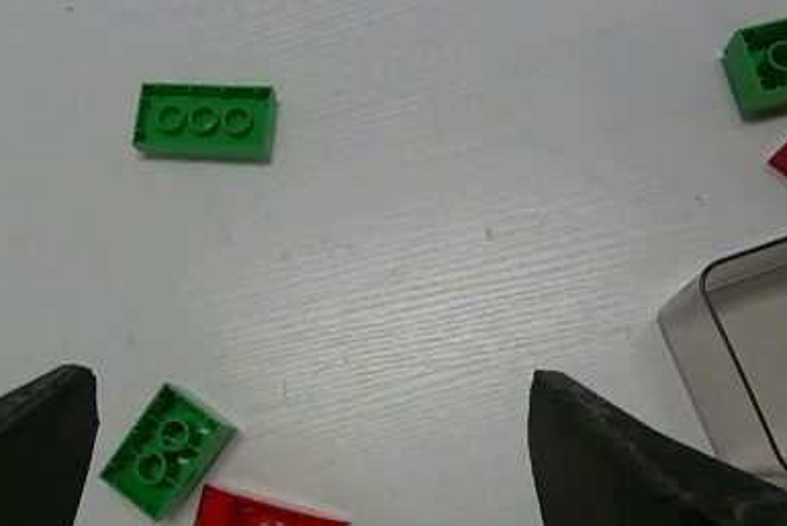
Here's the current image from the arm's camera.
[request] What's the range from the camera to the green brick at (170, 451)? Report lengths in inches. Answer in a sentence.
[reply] Looking through the camera, the green brick at (170, 451) is about 13.2 inches away.
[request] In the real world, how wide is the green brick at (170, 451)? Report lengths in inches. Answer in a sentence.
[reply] In reality, the green brick at (170, 451) is 1.4 inches wide.
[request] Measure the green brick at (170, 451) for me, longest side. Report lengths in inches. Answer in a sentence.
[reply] Lengthwise, the green brick at (170, 451) comes in at around 2.0 inches.
